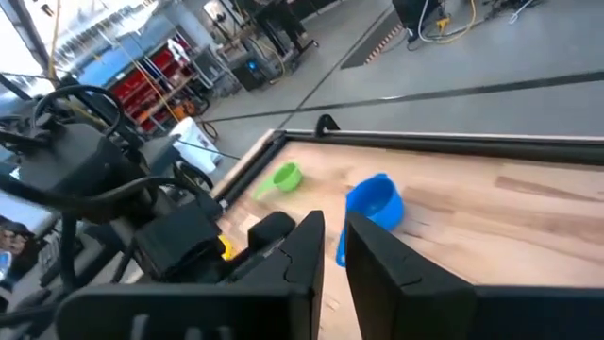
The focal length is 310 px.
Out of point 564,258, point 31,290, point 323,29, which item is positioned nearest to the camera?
point 564,258

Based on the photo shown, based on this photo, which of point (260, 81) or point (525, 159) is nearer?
point (525, 159)

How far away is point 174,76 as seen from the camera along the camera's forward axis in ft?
18.045

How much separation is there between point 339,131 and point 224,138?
414.6cm

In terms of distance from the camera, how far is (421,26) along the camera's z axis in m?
3.100

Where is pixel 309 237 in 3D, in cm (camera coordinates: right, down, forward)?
(0.1, 1.7, 8.2)

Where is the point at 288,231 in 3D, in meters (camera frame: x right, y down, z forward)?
(-0.016, 0.054, 0.279)

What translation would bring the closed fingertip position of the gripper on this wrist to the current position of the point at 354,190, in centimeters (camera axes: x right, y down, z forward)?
(6.3, 0.8, 35.5)

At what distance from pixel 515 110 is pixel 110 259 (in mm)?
2068

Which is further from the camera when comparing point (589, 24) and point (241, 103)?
point (241, 103)

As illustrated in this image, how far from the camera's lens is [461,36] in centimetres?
267.8

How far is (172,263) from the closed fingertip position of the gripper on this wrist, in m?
0.164

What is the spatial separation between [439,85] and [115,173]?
247.9 centimetres

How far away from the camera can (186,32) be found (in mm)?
5285

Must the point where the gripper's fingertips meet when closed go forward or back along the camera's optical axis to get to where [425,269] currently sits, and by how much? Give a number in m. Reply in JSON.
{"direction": "back", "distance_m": 0.045}

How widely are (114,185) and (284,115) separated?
12.088 ft

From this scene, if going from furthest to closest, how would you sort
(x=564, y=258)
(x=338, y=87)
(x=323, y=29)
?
1. (x=323, y=29)
2. (x=338, y=87)
3. (x=564, y=258)

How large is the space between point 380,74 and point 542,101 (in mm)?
1647

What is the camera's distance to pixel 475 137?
442 millimetres

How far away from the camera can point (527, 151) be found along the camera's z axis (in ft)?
1.242

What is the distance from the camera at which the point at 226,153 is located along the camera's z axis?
400.3 centimetres

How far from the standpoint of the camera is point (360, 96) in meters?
2.968

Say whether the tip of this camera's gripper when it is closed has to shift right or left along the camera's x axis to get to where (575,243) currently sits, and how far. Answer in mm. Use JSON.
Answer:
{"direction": "right", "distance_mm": 247}

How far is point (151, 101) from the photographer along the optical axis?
18.068 ft

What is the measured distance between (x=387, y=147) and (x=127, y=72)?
5.901 m

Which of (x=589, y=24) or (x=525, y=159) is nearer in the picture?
(x=525, y=159)

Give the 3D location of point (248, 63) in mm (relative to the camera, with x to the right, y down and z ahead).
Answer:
(-993, -1893, 5295)
